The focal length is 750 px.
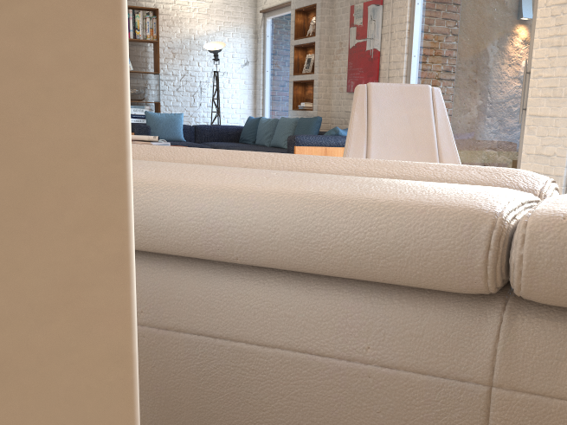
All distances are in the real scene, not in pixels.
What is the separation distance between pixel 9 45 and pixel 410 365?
51 centimetres

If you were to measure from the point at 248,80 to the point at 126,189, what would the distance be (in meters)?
11.9

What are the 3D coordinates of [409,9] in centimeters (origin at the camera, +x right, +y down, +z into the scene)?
(128, -204, 801)

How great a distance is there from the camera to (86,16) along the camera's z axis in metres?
0.42

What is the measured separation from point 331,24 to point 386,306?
914 cm

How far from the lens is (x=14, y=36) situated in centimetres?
41

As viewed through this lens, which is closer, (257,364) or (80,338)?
(80,338)

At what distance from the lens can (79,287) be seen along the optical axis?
43 centimetres

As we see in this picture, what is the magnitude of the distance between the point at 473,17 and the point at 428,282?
681 cm

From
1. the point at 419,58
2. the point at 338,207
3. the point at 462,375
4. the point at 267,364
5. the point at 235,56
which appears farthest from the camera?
the point at 235,56

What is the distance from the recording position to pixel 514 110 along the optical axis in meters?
6.55

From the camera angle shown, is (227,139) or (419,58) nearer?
(419,58)

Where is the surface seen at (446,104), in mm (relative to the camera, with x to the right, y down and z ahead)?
(1589, -1038, 7518)

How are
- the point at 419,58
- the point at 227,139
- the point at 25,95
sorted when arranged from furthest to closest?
the point at 227,139 → the point at 419,58 → the point at 25,95

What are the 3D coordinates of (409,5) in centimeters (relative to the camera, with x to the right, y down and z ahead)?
(128, -207, 801)

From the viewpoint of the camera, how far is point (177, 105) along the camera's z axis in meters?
11.8

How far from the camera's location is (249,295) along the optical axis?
34.3 inches

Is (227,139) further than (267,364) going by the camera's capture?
Yes

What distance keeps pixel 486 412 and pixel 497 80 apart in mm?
6416

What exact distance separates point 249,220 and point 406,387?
0.25 metres

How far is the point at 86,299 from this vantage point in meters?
0.44

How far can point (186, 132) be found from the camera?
1090 cm

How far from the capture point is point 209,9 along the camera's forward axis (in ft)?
38.9
